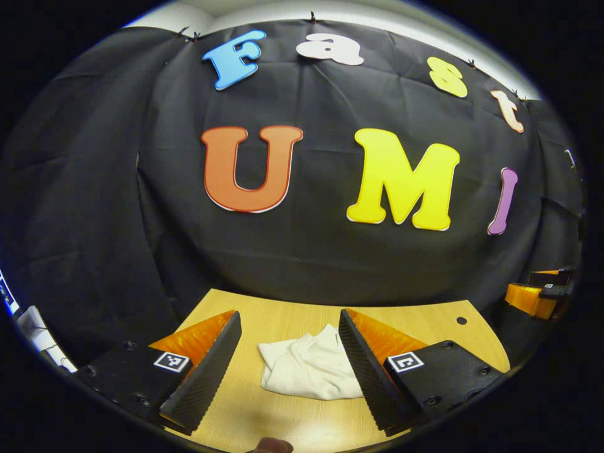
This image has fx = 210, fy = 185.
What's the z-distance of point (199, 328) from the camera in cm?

10 cm

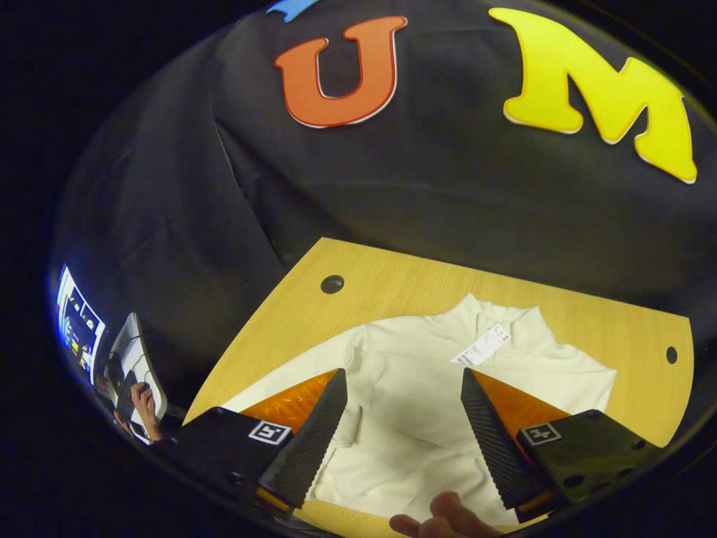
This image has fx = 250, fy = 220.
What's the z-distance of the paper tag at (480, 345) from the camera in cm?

36 cm

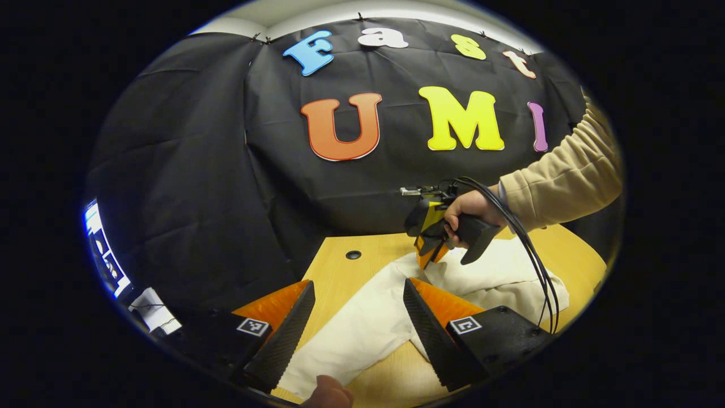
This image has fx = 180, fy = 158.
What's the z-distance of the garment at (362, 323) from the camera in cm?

29 cm

